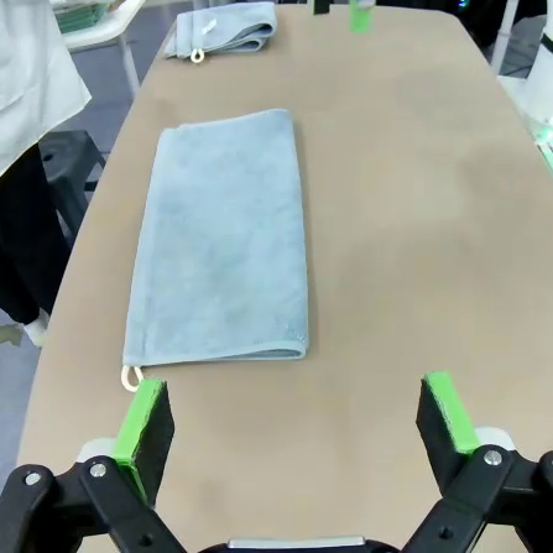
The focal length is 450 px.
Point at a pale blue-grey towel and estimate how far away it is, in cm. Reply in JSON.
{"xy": [219, 269], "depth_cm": 44.8}
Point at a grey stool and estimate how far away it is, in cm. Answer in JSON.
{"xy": [71, 154], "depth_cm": 127.9}
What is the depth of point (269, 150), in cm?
55.2
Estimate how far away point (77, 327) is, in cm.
41.0
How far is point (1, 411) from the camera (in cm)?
121.5
